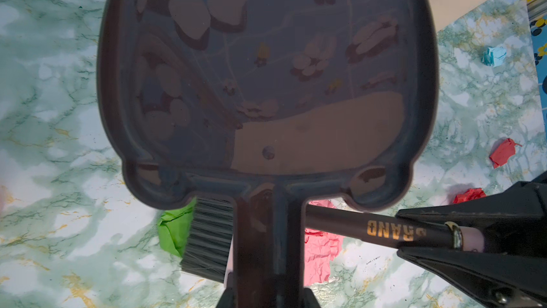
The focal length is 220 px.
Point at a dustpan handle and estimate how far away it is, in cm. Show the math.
Pixel: (269, 228)
Endpoints: (234, 282), (302, 283)
Size in pixels = sqrt((302 - 234)**2 + (283 - 282)**2) = 68 px
True size ~ 2.6 cm
Distance = focal length * true size / size in pixels = 220 * 2.6 / 68 = 8.4 cm
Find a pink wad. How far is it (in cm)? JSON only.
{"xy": [323, 243], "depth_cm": 28.3}
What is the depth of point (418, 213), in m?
0.167
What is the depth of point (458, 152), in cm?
42.6
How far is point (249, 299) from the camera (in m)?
0.081
